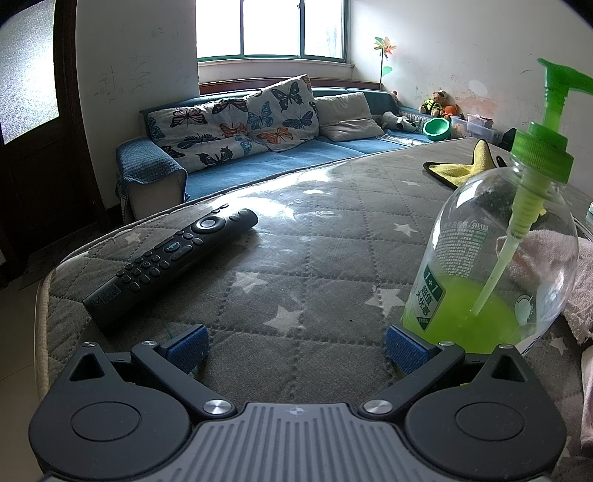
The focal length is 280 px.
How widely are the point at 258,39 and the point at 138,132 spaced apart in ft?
5.11

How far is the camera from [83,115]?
99.4 cm

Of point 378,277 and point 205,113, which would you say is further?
point 205,113

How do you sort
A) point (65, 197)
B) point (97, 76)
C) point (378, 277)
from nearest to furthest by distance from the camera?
point (378, 277)
point (97, 76)
point (65, 197)

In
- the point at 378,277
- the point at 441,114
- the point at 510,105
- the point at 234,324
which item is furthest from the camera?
the point at 441,114

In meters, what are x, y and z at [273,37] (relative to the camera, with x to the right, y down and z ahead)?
(-0.234, -2.124, 1.958)

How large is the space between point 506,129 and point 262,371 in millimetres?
2527

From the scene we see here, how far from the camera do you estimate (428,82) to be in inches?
76.68

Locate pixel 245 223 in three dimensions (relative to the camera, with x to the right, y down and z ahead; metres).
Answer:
(-0.044, -0.033, 0.229)

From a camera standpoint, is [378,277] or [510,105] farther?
[510,105]

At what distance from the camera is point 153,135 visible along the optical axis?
3.828ft

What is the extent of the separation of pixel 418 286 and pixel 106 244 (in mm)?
269

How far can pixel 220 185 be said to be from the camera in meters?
1.01

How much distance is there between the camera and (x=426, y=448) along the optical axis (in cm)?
4.3

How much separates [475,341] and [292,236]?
0.546 feet

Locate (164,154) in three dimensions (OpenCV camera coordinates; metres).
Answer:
(-0.494, -0.399, 0.877)

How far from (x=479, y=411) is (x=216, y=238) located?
0.651 feet

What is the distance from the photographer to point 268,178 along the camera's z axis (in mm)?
341

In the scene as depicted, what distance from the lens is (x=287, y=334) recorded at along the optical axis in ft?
0.50

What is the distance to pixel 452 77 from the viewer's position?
1.74 meters

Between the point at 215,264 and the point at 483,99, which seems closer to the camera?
the point at 215,264

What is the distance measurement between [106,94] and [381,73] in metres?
2.48

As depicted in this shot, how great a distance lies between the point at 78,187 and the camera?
122.4cm
